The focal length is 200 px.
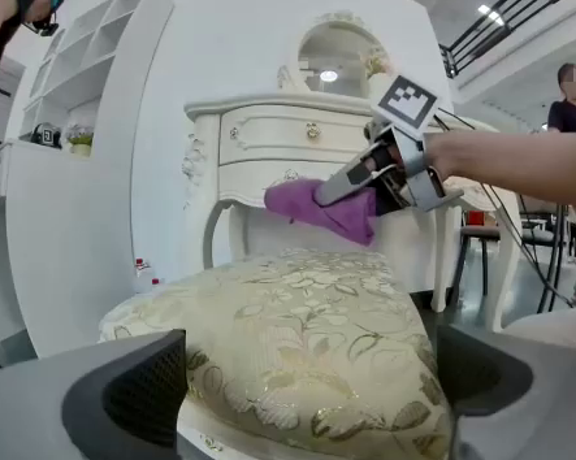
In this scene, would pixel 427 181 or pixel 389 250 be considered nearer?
pixel 427 181

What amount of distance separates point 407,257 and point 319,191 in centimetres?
81.6

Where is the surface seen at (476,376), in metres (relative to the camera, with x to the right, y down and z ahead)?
(0.081, 0.066, 0.050)

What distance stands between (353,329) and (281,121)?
0.398m

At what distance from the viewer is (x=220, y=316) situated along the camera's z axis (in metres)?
0.121

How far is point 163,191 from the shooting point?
2.725 ft

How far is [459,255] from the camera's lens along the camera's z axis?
813 mm

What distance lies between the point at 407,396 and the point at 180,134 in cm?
105.1

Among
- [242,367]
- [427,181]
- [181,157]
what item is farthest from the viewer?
[181,157]

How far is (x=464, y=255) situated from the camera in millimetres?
788

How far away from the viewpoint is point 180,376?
0.085 meters

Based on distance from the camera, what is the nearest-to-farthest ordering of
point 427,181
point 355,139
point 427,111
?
point 427,111, point 427,181, point 355,139

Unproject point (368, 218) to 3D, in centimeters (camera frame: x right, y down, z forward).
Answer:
(9.9, -1.4, 22.9)

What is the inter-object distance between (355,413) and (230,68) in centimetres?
112.6

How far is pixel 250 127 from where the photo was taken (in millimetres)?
382

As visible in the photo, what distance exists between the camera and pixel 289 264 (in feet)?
0.801

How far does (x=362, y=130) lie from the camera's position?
1.298ft

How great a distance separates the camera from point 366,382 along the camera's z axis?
2.48 inches

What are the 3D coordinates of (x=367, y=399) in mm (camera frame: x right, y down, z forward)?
(28, 66, 57)

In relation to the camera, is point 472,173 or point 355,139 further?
point 355,139

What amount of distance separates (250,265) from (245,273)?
0.035 m

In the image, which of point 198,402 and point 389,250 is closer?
point 198,402

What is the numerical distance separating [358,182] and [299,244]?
2.137ft
